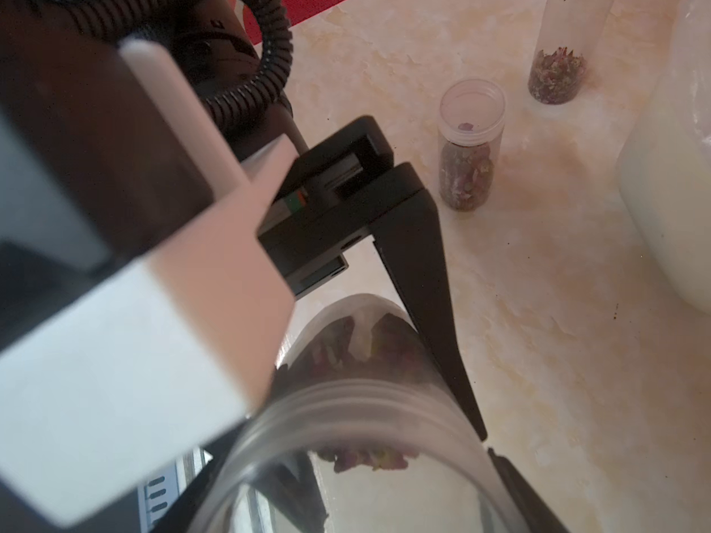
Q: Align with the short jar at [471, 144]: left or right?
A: right
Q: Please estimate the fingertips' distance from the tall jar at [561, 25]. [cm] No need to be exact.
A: 41
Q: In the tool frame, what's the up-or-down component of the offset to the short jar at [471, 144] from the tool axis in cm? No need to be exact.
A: 3 up
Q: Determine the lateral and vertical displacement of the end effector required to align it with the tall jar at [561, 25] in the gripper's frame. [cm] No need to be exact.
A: 19 right / 12 up
